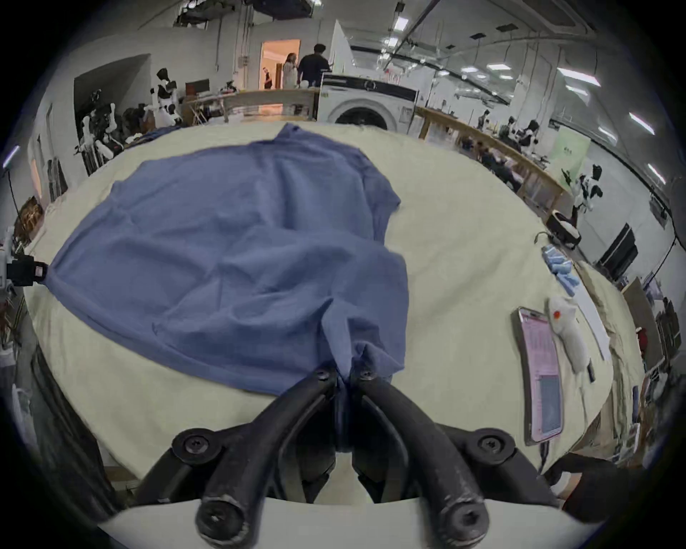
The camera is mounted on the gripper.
<question>Looking at this photo, is the point at 472,164 or the point at 258,386 farther from where the picture was taken?</question>
<answer>the point at 472,164</answer>
<question>Could you check which is nearer to the camera, the point at 340,108 or the point at 172,354?</question>
<answer>The point at 172,354 is closer to the camera.</answer>
<question>Which one is closer up, the point at 244,400 or the point at 372,167?</question>
<answer>The point at 244,400 is the nearer one.</answer>
<question>At what distance from the camera does the point at 224,345 appear?</question>
<answer>Close to 11.8 centimeters.</answer>
